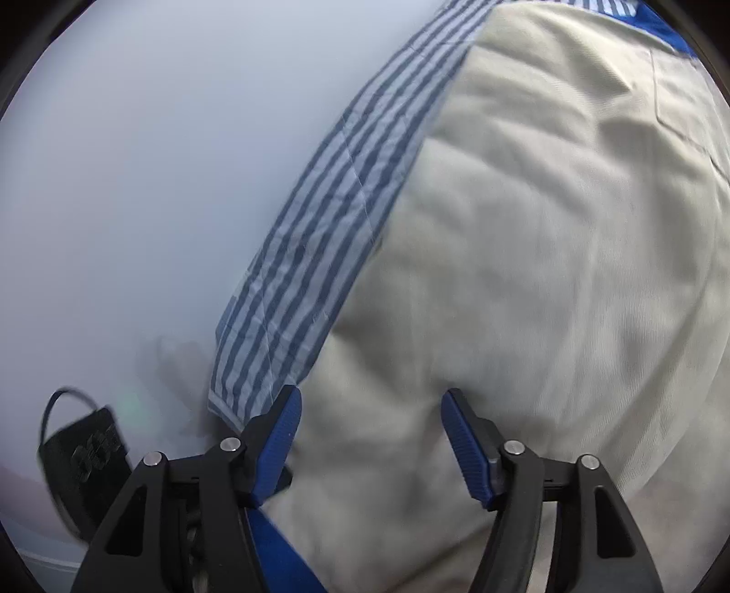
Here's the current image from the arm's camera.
Question: For this image, determine the depth of pixel column 468, row 527.
Answer: about 8.9 centimetres

Question: What's the depth of pixel column 304, row 85 in this frame?
Answer: about 23.5 centimetres

Question: Which one is less deep in the scene, pixel column 523, row 381 or pixel column 346, row 325?
Answer: pixel column 523, row 381

Question: Less than 8 centimetres between the lens and pixel column 449, row 449?
Answer: no

Question: Guess how far pixel column 190, row 195 is from the lens.
Answer: about 23.2 centimetres

